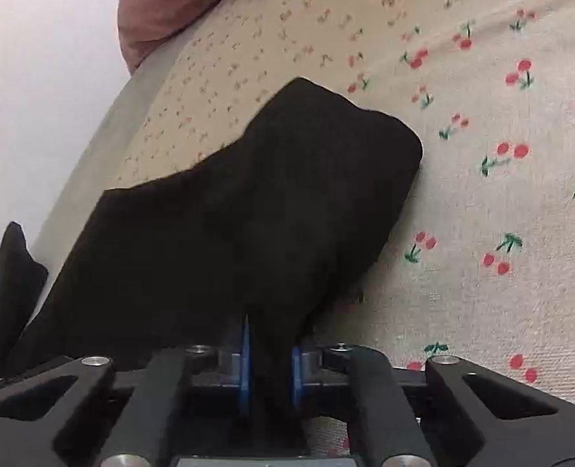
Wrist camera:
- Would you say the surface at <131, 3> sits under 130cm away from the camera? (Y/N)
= Y
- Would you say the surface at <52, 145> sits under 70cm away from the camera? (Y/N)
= N
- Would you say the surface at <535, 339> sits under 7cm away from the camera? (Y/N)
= N
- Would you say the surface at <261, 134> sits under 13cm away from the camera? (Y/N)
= N
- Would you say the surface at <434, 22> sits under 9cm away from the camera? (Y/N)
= N
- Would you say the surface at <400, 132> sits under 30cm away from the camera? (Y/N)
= Y
